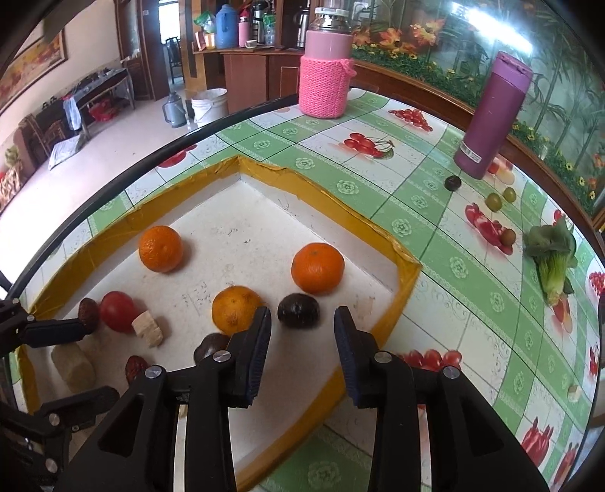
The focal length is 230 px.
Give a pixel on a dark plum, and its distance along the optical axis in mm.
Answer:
[299,310], 134 mm

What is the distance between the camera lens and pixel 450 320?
0.152 m

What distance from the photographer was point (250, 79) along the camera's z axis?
3.617ft

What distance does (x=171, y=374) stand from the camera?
0.067 meters

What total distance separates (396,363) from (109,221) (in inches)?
10.90

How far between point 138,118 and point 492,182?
329.3 centimetres

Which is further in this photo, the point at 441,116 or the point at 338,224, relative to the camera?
the point at 441,116

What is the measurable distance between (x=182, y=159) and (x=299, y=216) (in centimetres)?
17.5

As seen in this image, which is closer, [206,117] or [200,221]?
[200,221]

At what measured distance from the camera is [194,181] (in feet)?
0.593

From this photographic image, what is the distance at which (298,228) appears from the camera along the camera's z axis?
0.190 meters

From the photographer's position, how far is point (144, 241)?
141 mm

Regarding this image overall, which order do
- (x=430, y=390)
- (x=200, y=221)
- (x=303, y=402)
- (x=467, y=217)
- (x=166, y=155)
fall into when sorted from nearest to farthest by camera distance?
(x=430, y=390) → (x=303, y=402) → (x=200, y=221) → (x=467, y=217) → (x=166, y=155)

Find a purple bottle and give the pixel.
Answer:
(492, 117)

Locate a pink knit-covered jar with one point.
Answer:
(326, 76)

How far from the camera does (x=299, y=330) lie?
144 mm

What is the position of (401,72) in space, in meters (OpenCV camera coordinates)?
(0.473, -0.845, 0.771)

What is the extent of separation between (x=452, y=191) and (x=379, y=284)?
18.9 cm

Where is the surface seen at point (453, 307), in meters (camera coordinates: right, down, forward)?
(0.127, 0.045, 0.159)

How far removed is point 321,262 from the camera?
0.464ft
